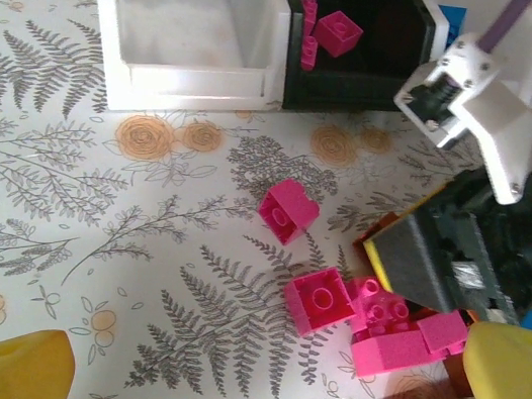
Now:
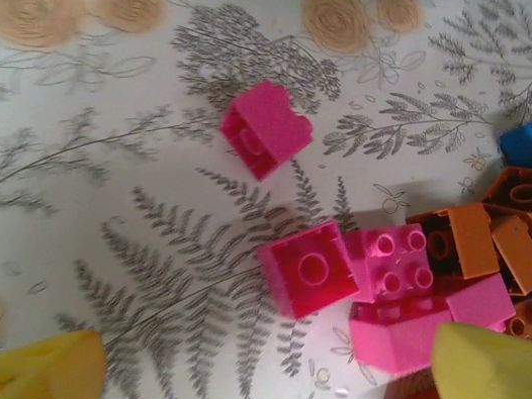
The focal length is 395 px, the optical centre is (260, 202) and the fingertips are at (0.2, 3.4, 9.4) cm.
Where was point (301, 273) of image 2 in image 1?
[314, 300]
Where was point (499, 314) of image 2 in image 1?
[457, 336]
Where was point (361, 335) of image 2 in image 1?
[360, 352]
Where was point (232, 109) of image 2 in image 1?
[268, 195]
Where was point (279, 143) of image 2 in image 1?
[298, 215]
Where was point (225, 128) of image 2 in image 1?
[261, 210]
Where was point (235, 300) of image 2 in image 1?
[268, 325]
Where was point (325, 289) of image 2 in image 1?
[331, 312]
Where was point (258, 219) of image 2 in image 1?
[283, 270]
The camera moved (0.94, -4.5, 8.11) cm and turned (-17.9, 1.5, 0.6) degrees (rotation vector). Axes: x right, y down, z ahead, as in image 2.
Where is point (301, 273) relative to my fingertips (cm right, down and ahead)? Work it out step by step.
In image 1: (314, 300)
Lens distortion: small
Corrected for the turn = (314, 300) rotated by (17.9, -1.5, -0.6) degrees = (302, 174)
Parallax in y = 174 − 273 = -99 px
Pixels from centre = 174 − 202 = -28 px
Depth = (focal length × move down − pixels from centre × move ahead) / parallax = (395 × (-4.5) − (-28) × 8.11) / (-99) = (-1777.5 − (-227.08)) / (-99) = -1550.42 / (-99) = 15.7 cm
Right of the camera = (x − centre x) × depth / focal length = (301 − 260) × 15.7 / 395 = 1.6 cm
Down from the camera = (y − centre y) × depth / focal length = (273 − 202) × 15.7 / 395 = 2.8 cm
Offset = (right, down, depth) − fingertips = (1.6, 2.8, 15.7) − (0.2, 3.4, 9.4) = (1.4, -0.6, 6.3) cm
Between the fingers? no
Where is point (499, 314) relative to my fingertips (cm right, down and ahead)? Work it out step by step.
In image 1: (457, 336)
Lens distortion: small
Corrected for the turn = (457, 336) rotated by (17.9, -1.5, -0.6) degrees = (435, 205)
Parallax in y = 205 − 314 = -109 px
Pixels from centre = 205 − 202 = 3 px
Depth = (focal length × move down − pixels from centre × move ahead) / parallax = (395 × (-4.5) − 3 × 8.11) / (-109) = (-1777.5 − 24.33) / (-109) = -1801.83 / (-109) = 16.5 cm
Right of the camera = (x − centre x) × depth / focal length = (499 − 260) × 16.5 / 395 = 10.0 cm
Down from the camera = (y − centre y) × depth / focal length = (314 − 202) × 16.5 / 395 = 4.7 cm
Offset = (right, down, depth) − fingertips = (10.0, 4.7, 16.5) − (0.2, 3.4, 9.4) = (9.8, 1.3, 7.1) cm
Between the fingers? no
